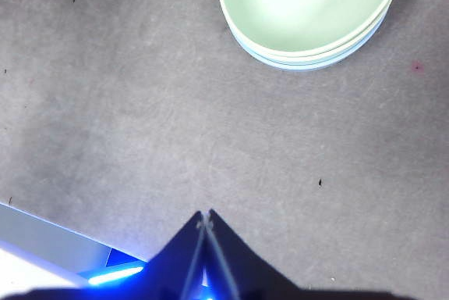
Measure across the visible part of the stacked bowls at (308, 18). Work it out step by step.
True size ~ 11.8 cm
Opposite edges: (225, 18), (383, 18)
Size in pixels = 383 - 225 = 158 px
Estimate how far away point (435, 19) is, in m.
0.315
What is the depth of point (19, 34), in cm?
43.6
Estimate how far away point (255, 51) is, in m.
0.294
